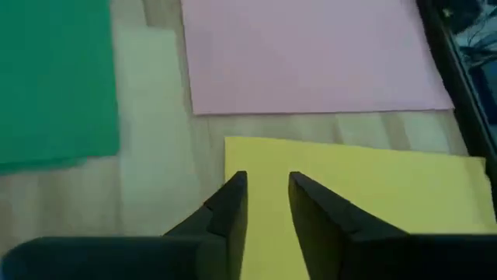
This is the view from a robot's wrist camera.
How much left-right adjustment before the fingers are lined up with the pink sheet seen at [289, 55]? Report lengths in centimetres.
2.6 right

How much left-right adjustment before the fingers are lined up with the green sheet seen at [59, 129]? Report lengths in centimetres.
11.4 left

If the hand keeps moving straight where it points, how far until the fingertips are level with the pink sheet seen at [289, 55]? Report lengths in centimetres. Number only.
13.6

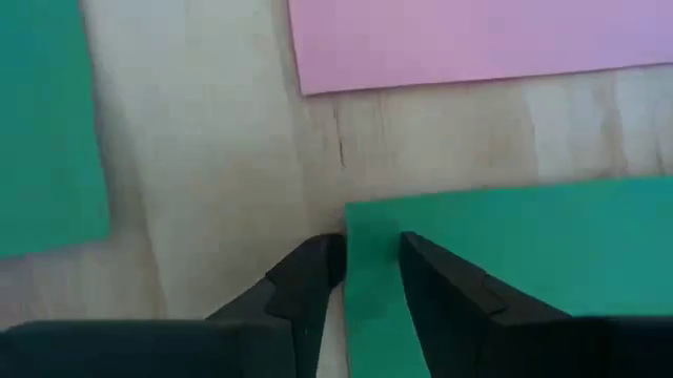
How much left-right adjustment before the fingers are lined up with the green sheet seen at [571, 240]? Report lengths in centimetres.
6.8 right

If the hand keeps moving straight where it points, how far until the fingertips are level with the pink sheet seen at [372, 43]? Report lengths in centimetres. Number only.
0.6

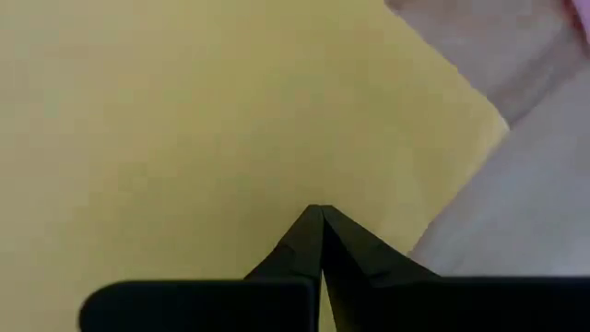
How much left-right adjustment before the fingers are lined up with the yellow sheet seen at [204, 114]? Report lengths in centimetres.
4.5 left

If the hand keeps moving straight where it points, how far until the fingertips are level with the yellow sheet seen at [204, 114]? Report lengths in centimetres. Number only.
1.6

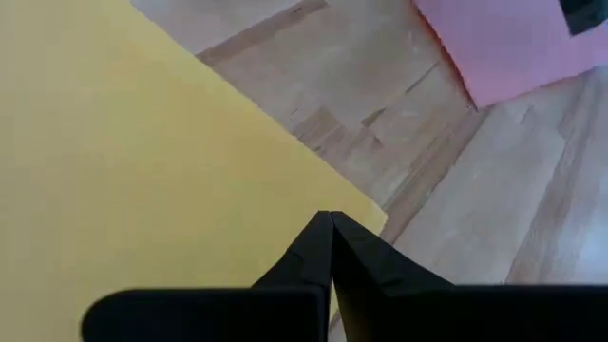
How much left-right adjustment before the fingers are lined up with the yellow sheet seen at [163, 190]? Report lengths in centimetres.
7.5 left

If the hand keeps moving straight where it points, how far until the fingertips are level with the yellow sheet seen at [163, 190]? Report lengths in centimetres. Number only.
3.1

